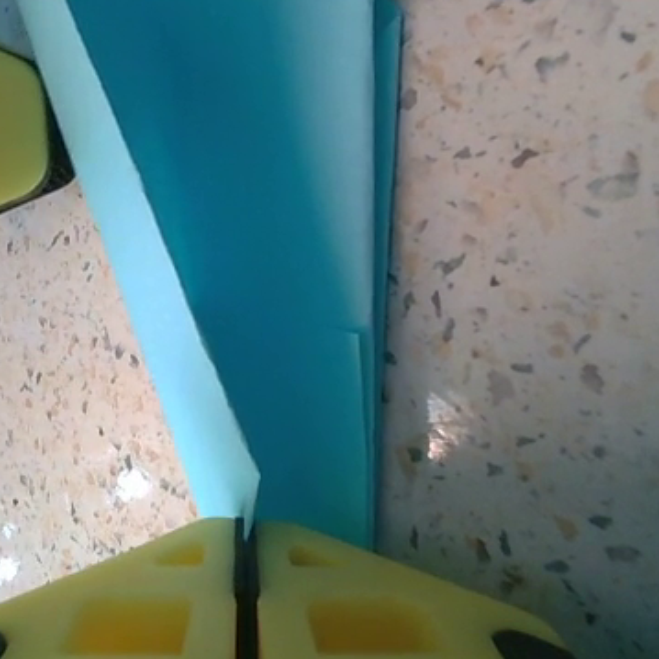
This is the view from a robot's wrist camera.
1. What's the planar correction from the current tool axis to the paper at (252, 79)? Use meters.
right 0.001 m, then up 0.054 m
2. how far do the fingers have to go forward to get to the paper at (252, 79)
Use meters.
0.034 m
